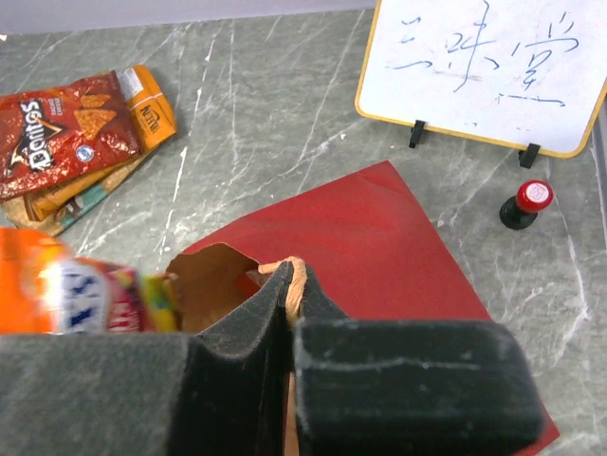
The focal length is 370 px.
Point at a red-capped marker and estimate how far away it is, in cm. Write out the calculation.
Location: (534, 197)
Endpoints: (517, 194), (537, 215)
Size in pixels = √((537 − 517)² + (215 − 194)²) = 29 px
True size ≈ 3.4 cm
Distance from the camera = focal length × true size ÷ size in pixels = 370 × 3.4 ÷ 29 = 43.4 cm
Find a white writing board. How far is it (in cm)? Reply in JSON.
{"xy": [508, 73], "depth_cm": 47.0}
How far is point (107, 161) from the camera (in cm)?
57.2
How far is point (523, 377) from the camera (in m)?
0.039
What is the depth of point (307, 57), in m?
0.630
